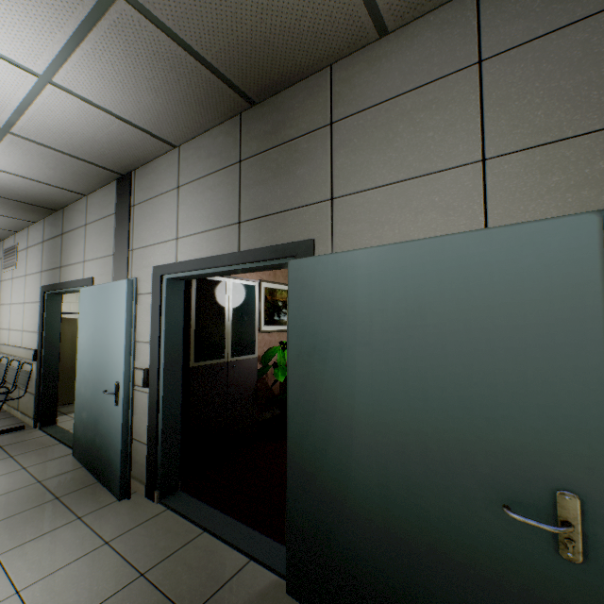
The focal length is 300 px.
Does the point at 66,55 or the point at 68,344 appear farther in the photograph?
the point at 68,344

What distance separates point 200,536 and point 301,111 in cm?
321

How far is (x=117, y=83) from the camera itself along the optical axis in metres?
2.07

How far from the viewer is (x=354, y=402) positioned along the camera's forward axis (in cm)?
159

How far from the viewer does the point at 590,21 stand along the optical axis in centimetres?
124

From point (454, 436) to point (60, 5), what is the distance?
9.31ft

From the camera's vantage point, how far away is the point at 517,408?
1150 millimetres

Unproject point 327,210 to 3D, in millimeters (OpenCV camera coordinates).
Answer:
(163, -573, 1900)

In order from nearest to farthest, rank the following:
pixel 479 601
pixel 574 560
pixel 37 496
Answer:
pixel 574 560
pixel 479 601
pixel 37 496

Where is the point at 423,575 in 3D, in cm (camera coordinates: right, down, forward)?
(54, 121, 134)

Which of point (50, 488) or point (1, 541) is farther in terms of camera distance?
point (50, 488)

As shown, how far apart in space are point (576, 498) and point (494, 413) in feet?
1.08

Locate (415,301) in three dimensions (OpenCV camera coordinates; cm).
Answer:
(53, 0, 141)

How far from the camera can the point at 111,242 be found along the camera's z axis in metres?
3.54

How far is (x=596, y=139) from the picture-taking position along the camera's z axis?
3.97ft

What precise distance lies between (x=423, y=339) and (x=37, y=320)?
597cm

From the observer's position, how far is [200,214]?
103 inches

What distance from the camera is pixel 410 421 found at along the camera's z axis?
1402 mm

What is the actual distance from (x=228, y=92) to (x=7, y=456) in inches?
189

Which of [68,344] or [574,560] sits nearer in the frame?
[574,560]

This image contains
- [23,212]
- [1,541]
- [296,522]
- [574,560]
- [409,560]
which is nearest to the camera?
[574,560]

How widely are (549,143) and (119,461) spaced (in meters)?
3.77

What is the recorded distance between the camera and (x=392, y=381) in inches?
57.7
